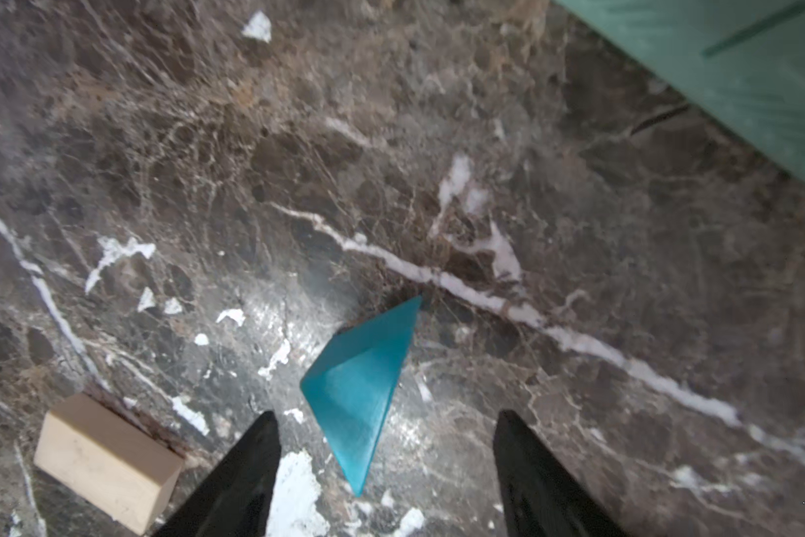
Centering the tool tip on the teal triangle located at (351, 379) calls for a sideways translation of 1 cm to the left.
